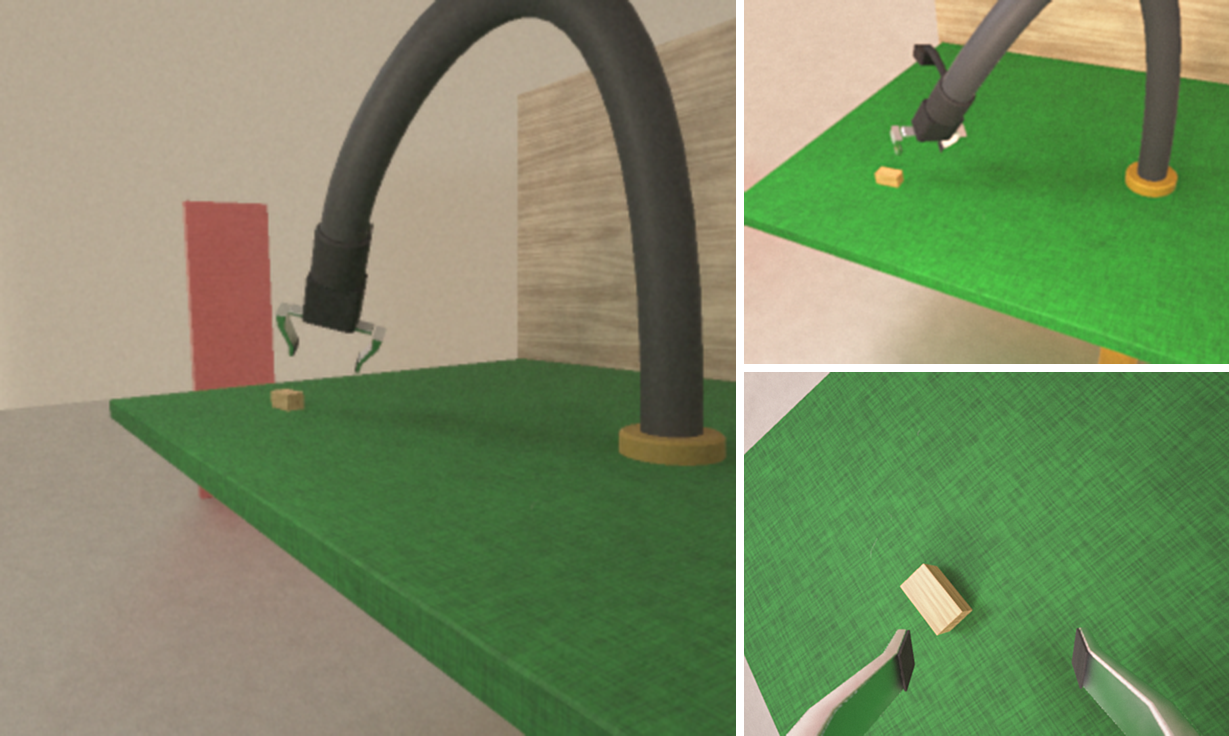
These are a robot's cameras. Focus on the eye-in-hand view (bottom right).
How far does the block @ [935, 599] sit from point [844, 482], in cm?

The 3D distance between point [844, 482] and the block @ [935, 599] comes to 14.5 cm.

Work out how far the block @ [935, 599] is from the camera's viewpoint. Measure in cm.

Measured from the camera, the block @ [935, 599] is 21.3 cm away.

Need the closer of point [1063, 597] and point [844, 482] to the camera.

Weighing point [1063, 597] against point [844, 482] for camera distance, the nearer is point [1063, 597].

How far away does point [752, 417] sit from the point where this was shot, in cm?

Point [752, 417] appears at a camera distance of 121.8 cm.

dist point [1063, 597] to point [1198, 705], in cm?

The distance separating point [1063, 597] and point [1198, 705] is roughly 10.3 cm.

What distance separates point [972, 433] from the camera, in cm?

Point [972, 433] is at a depth of 24.5 cm.

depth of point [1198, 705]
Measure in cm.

Along the camera's viewing axis, point [1198, 705] is 17.9 cm out.

